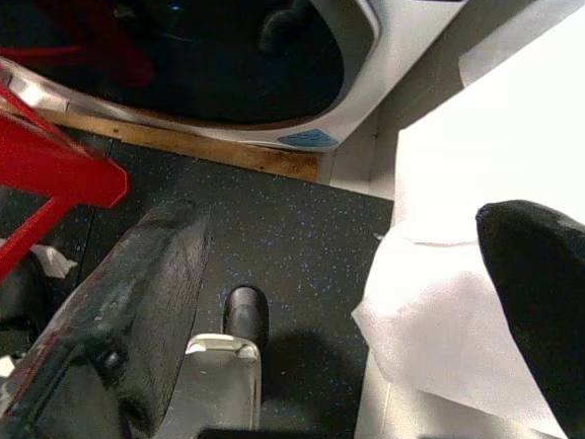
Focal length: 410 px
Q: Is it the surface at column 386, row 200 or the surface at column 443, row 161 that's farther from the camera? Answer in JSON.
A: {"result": "surface at column 386, row 200"}
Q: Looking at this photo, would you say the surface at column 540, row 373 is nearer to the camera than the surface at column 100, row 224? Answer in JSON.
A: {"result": true}
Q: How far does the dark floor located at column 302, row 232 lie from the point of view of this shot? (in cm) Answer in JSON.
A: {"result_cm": 64.8}
